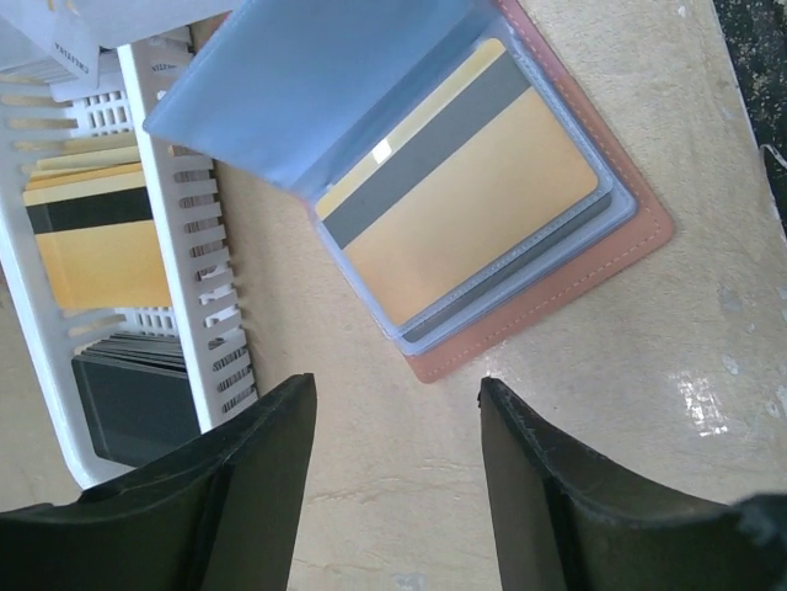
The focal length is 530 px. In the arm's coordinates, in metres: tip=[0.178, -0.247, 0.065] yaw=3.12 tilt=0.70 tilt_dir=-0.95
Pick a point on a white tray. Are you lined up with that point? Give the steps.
White tray: pixel (203, 317)
Spot straight below the gripper: (456, 336)
Offset right in the picture ≈ -0.098 m
Offset up in the picture ≈ -0.002 m
Picture right, in the arm's axes = (cos(yaw), sin(yaw)) = (cos(3.12), sin(3.12)) = (-1.000, 0.022)
Picture up, in the arm's axes = (-sin(yaw), cos(yaw)) = (-0.022, -1.000)
Move = offset right × picture right + offset up × picture up = -0.098 × (-1.000, 0.022) + (-0.002) × (-0.022, -1.000) = (0.098, 0.000) m
Target = tip + move = (0.178, -0.247) + (0.098, 0.000) = (0.276, -0.247) m
Distance to move = √(0.098² + 0.000²) = 0.098 m
Lined up (within 0.02 m)? 0.098 ≥ 0.02, so no
